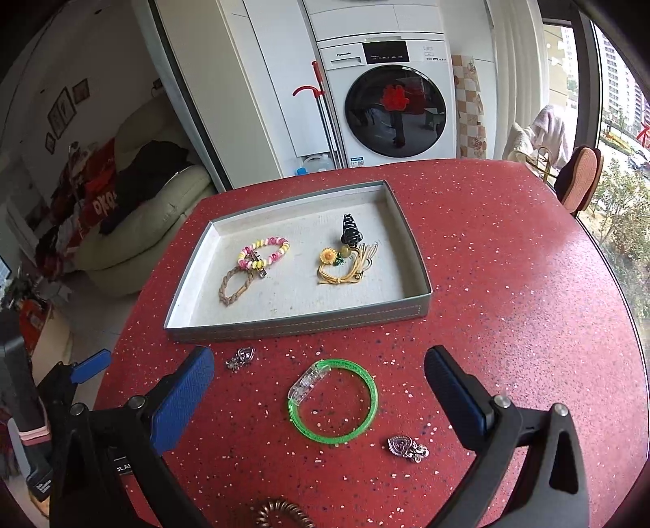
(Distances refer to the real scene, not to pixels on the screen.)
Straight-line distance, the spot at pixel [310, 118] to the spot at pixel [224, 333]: 1208 mm.
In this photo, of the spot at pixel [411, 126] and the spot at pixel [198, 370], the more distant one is the spot at pixel [411, 126].
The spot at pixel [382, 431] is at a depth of 169 mm.
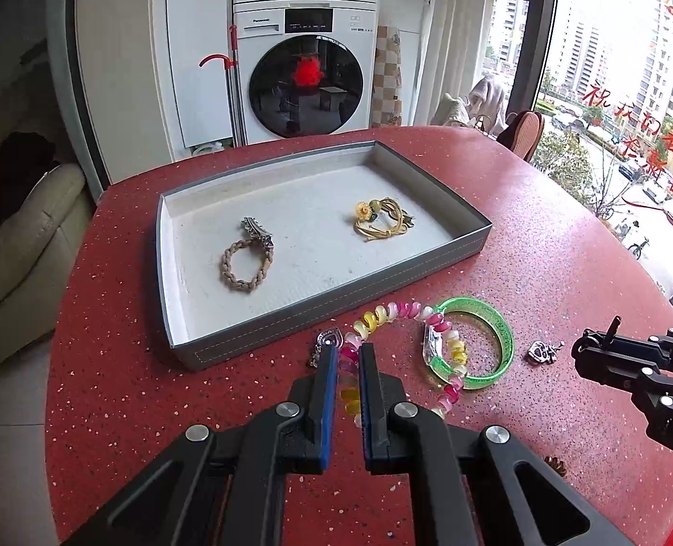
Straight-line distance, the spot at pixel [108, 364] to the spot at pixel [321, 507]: 201 mm.
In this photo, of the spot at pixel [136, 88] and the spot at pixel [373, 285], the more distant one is the spot at pixel [136, 88].
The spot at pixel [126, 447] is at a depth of 143 mm.
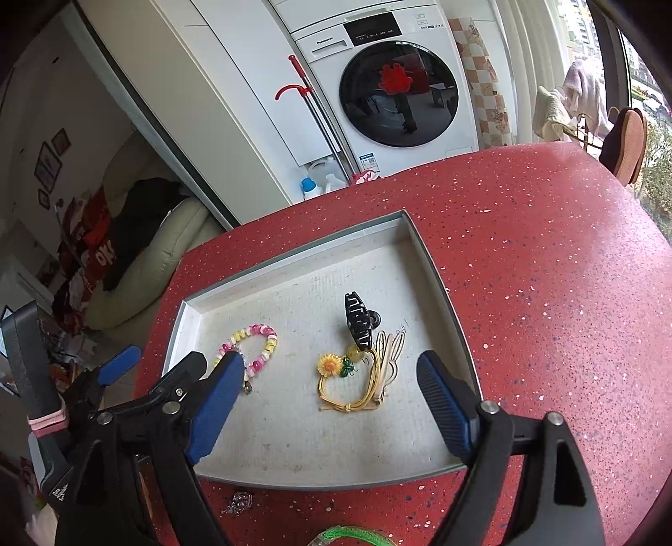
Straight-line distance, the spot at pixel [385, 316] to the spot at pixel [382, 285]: 32 mm.
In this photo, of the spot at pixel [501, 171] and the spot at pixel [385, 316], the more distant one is the spot at pixel [501, 171].
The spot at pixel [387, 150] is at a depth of 1026 mm.
